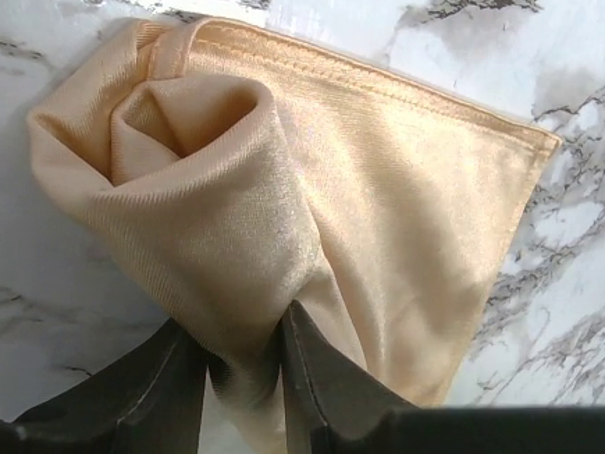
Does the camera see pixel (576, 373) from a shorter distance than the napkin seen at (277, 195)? no
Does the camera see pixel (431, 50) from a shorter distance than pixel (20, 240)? no
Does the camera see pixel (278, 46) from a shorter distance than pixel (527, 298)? yes
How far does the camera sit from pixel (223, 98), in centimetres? Pixel (223, 98) sits about 11.9 cm away.
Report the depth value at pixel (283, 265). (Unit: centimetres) About 12.8 cm.
